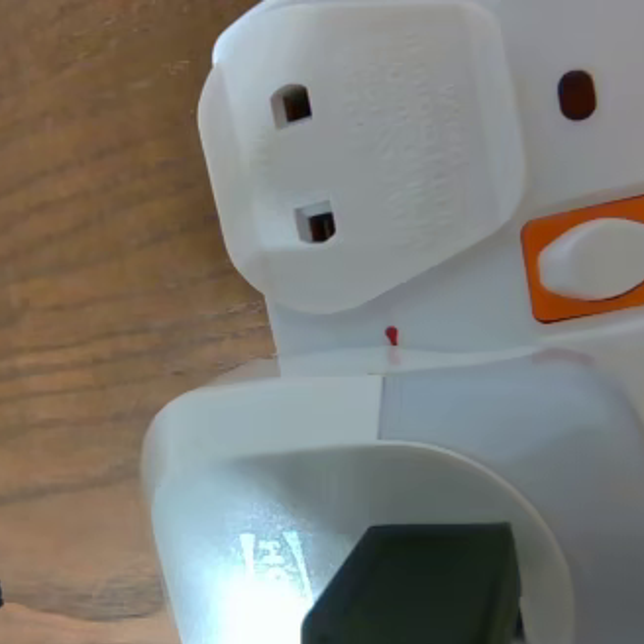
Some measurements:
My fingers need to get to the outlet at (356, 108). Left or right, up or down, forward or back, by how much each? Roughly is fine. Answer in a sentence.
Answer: The outlet at (356, 108) is 1 cm to the right, 6 cm up and 3 cm forward.
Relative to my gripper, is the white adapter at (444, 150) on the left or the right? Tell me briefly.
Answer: Right, that's it.
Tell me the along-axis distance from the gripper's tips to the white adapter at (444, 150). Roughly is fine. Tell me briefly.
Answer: About 2 cm.
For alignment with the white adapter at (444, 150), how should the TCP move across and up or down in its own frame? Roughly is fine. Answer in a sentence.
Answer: Aligning the claw with the white adapter at (444, 150) in the gripper's frame takes 2 cm to the right and 6 cm up.
